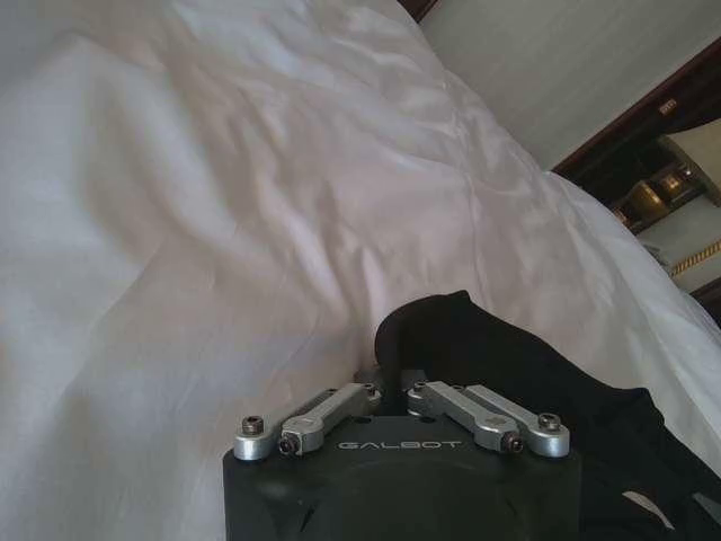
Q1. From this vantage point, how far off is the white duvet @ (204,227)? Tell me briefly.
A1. About 189 mm from the camera.

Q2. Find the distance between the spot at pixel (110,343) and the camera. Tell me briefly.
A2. 131 mm from the camera.

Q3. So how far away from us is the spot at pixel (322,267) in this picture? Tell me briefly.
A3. It's roughly 232 mm from the lens.

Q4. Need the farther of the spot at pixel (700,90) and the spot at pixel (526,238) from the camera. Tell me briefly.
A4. The spot at pixel (700,90) is deeper.

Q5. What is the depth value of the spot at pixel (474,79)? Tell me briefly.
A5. Approximately 3039 mm.

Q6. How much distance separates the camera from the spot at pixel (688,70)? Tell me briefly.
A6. Depth: 2804 mm.

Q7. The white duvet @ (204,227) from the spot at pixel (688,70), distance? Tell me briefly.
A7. I get 3630 mm.

